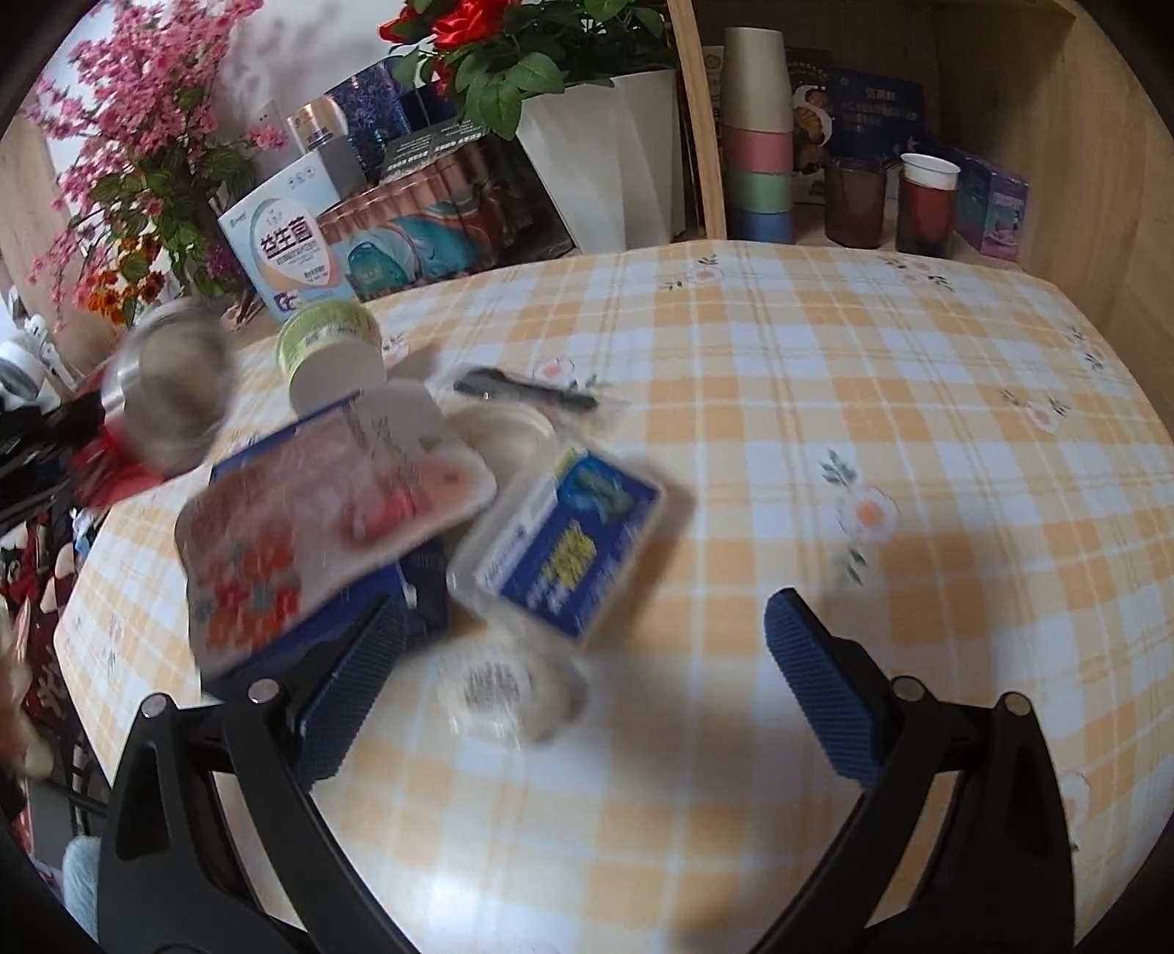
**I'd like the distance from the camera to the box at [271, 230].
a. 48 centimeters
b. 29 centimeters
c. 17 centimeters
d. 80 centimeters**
a

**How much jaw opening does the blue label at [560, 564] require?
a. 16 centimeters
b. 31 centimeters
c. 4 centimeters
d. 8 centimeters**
c

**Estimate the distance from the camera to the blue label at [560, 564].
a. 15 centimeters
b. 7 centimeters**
a

